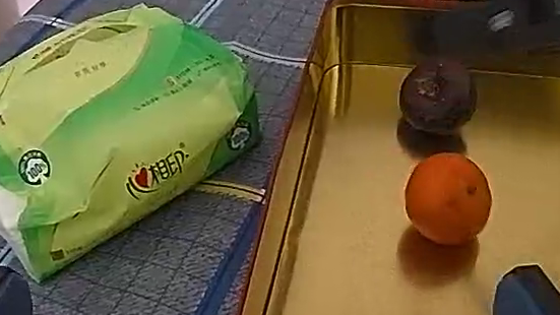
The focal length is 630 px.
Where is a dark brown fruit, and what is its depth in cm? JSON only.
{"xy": [439, 90], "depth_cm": 30.4}
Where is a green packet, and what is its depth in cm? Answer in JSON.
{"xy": [117, 113], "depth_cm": 26.8}
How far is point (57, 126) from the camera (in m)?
0.26
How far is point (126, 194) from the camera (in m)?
0.26
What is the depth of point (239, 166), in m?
0.31
